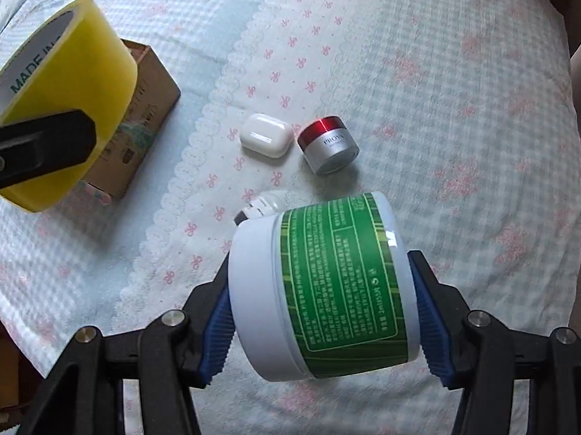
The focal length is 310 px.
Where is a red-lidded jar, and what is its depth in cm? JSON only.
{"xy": [327, 144], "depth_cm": 30.3}
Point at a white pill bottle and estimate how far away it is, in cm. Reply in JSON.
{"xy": [321, 285], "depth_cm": 8.0}
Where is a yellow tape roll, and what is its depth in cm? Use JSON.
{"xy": [73, 64], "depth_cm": 7.4}
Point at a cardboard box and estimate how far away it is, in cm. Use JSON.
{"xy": [108, 179], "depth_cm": 30.4}
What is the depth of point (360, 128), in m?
0.357
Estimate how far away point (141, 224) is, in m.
0.329
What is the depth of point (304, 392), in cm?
25.6
